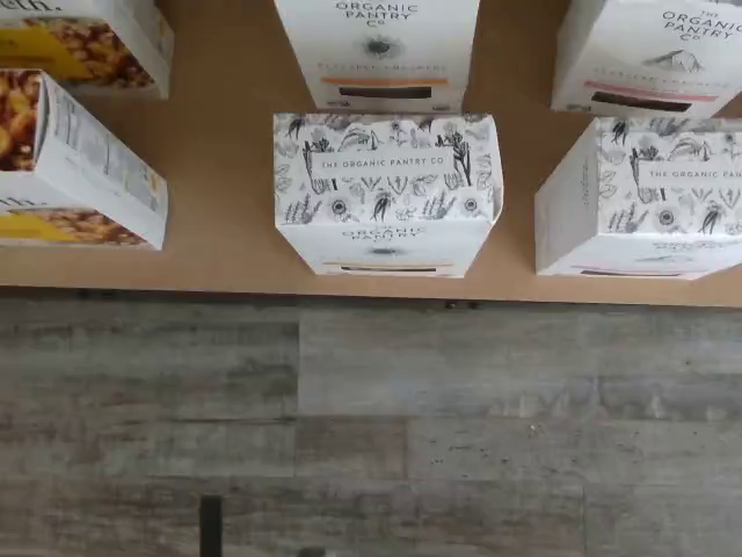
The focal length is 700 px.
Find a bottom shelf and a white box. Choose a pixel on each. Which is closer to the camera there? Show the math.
Bottom shelf: at (222, 248), depth ≈ 56.3 cm
White box: at (388, 192), depth ≈ 37.5 cm
Comparison: 37.5 < 56.3
Answer: white box
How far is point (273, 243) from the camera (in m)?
0.56
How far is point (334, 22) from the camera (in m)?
0.43
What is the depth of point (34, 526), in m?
0.61
